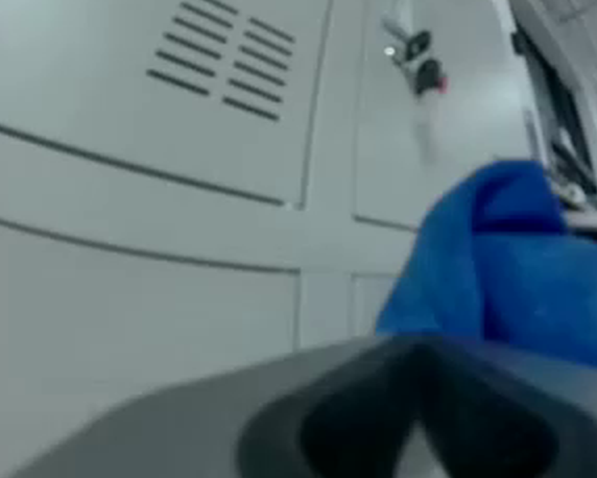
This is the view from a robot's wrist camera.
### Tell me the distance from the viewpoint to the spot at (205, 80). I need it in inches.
5.7in.

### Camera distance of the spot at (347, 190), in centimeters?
17.7cm.

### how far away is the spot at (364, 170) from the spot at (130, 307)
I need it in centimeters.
13.7cm.

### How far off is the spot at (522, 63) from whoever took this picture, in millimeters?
1542mm.

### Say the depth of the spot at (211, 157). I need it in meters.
0.144m.

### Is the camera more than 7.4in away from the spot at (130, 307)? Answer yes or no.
No.

